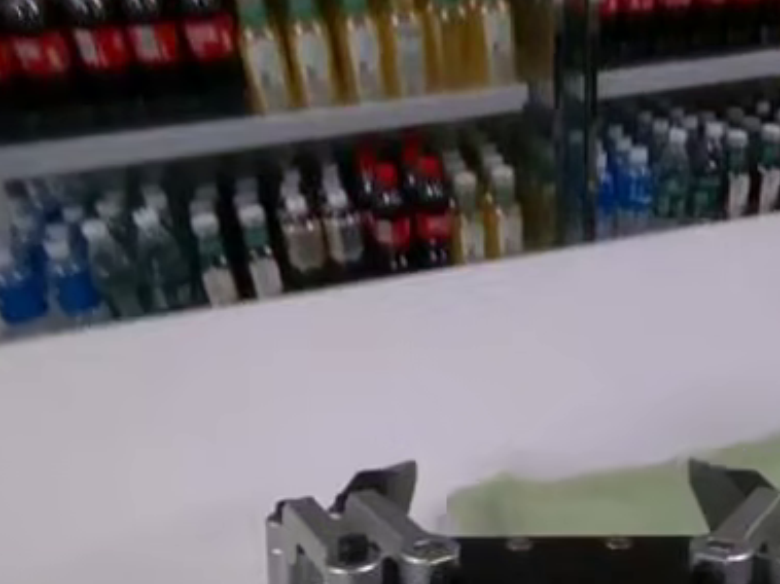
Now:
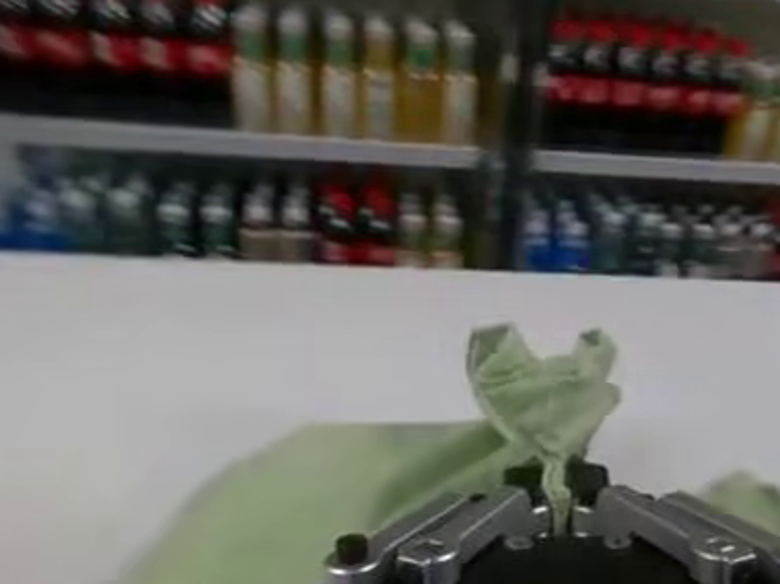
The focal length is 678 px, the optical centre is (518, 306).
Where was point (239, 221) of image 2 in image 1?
[275, 218]
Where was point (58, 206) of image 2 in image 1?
[74, 241]
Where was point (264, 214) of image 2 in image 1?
[303, 205]
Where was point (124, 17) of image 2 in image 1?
[100, 6]
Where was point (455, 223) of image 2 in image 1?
[509, 174]
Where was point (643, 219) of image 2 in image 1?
[707, 130]
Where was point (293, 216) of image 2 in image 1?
[332, 202]
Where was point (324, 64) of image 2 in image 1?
[340, 20]
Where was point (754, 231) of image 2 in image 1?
out of view
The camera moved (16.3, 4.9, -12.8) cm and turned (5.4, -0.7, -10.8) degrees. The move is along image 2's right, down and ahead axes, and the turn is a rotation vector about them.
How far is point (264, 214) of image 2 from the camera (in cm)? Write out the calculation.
Same point in image 1: (303, 205)
Lens distortion: small
Corrected for the turn = (303, 205) rotated by (-5.4, 0.7, 10.8) degrees = (331, 233)
Disparity in x = 331 − 264 = 67 px
Pixels from centre = 331 − 518 = -187 px
Depth = (focal length × move right − pixels from centre × move ahead) ÷ disparity = (678 × 16.3 − (-187) × (-12.8)) ÷ 67 = (11051.4 − 2393.6) ÷ 67 = 8657.8 ÷ 67 = 129.2 cm
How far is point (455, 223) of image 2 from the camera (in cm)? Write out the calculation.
Same point in image 1: (509, 174)
Lens distortion: small
Corrected for the turn = (509, 174) rotated by (-5.4, 0.7, 10.8) degrees = (536, 240)
Disparity in x = 536 − 455 = 81 px
Pixels from centre = 536 − 518 = 18 px
Depth = (focal length × move right − pixels from centre × move ahead) ÷ disparity = (678 × 16.3 − 18 × (-12.8)) ÷ 81 = (11051.4 − (-230.4)) ÷ 81 = 11281.8 ÷ 81 = 139.3 cm
